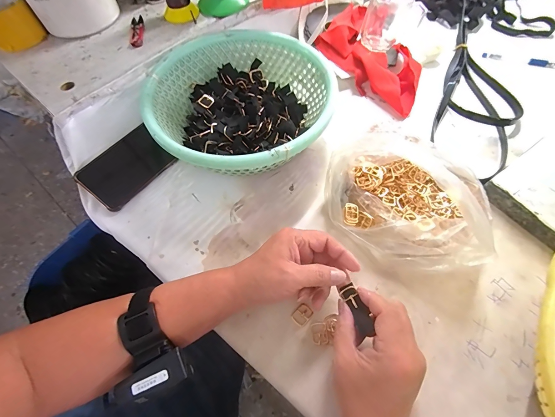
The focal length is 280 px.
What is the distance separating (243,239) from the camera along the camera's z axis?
0.374 meters

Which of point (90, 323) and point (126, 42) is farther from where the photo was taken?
point (126, 42)

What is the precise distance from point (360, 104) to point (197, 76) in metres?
0.280

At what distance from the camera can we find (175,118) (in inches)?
17.21

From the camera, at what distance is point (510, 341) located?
1.007ft

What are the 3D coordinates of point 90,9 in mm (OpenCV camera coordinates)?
(-316, -335, 476)

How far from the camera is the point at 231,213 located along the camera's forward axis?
0.395 m

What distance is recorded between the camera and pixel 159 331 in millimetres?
274

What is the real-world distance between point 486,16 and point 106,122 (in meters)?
0.769

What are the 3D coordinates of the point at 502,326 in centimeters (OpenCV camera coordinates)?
(25.1, 13.1, 31.4)

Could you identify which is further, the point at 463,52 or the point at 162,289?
the point at 463,52

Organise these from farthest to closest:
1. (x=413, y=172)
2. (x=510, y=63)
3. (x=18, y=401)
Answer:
(x=510, y=63) > (x=413, y=172) > (x=18, y=401)

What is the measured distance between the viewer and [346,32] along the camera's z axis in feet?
1.691

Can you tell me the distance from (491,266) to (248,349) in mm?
308

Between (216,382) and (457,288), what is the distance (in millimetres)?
365

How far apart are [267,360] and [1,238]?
5.037 ft

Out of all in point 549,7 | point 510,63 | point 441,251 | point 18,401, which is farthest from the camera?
point 549,7

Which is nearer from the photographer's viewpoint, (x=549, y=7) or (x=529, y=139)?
(x=529, y=139)

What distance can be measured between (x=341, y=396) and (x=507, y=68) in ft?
2.001

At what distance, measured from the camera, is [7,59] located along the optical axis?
465mm

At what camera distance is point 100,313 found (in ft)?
0.907

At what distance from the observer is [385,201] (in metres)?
0.372

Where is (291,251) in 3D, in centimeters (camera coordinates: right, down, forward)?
(1.5, 4.4, 28.5)
